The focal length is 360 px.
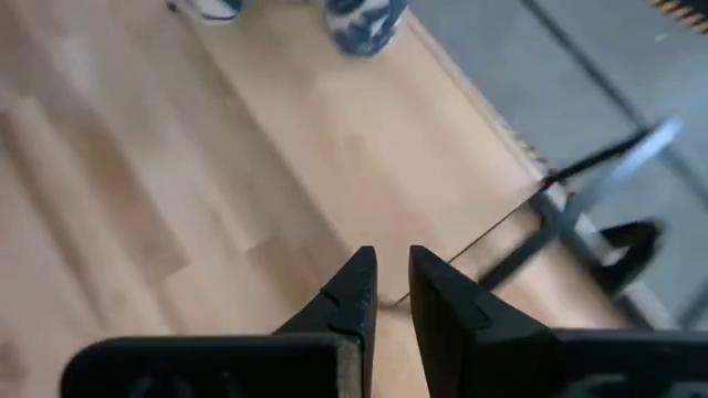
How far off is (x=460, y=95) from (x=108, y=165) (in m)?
0.355

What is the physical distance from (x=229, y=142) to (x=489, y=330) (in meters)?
0.355

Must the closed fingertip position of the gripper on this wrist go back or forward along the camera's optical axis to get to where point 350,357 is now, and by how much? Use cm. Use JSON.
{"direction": "back", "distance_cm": 6.9}

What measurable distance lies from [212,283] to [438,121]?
26.5cm

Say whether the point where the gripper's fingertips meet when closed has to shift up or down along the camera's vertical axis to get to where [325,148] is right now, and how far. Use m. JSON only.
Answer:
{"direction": "up", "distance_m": 0.066}

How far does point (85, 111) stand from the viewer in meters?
0.354

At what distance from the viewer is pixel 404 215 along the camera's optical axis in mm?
326

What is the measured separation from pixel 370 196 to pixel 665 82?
79.20 inches

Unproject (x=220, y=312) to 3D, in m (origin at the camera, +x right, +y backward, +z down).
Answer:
(-0.126, -0.322, 0.101)

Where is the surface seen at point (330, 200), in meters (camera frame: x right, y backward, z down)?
(-0.027, -0.320, 0.001)

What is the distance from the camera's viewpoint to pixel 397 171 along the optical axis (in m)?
0.337

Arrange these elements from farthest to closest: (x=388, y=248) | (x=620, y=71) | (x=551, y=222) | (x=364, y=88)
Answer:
(x=620, y=71) → (x=364, y=88) → (x=388, y=248) → (x=551, y=222)

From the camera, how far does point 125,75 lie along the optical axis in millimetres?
371

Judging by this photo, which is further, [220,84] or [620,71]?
[620,71]

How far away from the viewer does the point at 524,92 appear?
151.5 centimetres

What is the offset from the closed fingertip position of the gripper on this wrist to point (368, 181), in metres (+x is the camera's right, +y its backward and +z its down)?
(-0.003, -0.221, -0.035)

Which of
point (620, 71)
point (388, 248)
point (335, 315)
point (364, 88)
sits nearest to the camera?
point (335, 315)

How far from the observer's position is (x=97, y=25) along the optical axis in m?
0.382

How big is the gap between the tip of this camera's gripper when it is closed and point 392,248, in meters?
0.208

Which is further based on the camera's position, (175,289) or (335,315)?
(175,289)

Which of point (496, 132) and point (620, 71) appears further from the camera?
point (620, 71)

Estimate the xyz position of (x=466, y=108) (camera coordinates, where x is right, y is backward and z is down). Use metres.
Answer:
(0.108, -0.368, -0.093)

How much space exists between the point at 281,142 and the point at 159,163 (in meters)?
0.128

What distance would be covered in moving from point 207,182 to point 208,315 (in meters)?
0.125

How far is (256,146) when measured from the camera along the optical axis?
37.1 centimetres

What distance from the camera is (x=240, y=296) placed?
0.328 m

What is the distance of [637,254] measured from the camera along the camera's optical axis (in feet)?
1.173
